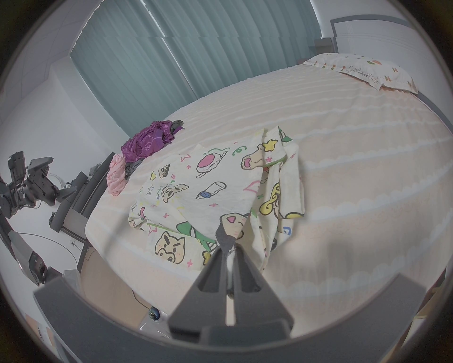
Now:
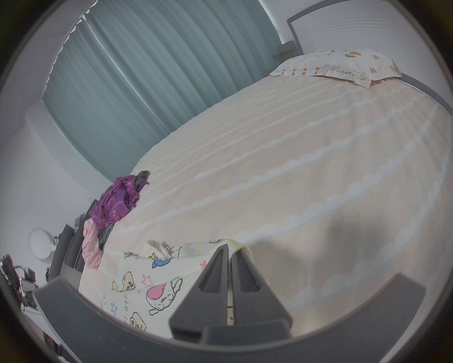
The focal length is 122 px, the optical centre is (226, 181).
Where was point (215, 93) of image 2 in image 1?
[249, 70]
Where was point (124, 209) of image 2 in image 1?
[159, 144]
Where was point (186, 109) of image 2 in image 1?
[218, 79]
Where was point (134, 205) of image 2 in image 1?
[170, 142]
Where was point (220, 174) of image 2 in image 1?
[255, 116]
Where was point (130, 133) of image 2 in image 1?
[159, 93]
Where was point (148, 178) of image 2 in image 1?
[183, 125]
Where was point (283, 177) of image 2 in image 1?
[298, 118]
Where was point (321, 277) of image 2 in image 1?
[318, 155]
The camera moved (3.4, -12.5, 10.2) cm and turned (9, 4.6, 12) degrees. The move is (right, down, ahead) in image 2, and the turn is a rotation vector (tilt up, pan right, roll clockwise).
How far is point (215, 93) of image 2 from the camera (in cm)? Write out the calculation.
Same point in image 1: (249, 70)
Lens distortion: too large to triangulate
Estimated depth: about 114.1 cm
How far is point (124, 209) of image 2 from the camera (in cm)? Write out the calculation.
Same point in image 1: (159, 144)
Lens distortion: too large to triangulate
Estimated depth: about 37.2 cm
